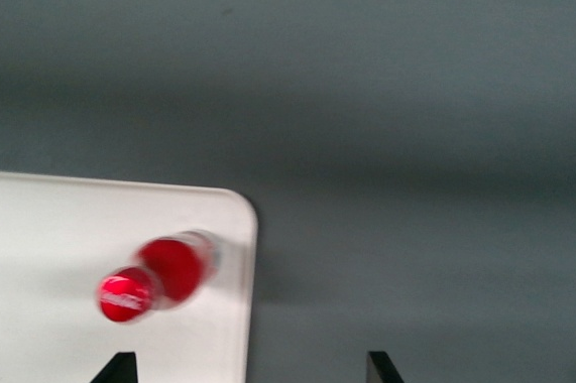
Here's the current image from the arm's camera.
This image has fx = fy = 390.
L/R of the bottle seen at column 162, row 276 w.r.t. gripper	Left.
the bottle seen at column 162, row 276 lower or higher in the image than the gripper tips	Higher.
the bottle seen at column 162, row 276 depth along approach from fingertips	10.0 centimetres.
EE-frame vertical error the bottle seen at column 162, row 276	Up by 0.8 centimetres.
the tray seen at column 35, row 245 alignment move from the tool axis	Left by 22.3 centimetres, up by 0.6 centimetres.
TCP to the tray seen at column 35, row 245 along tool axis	22.4 centimetres.
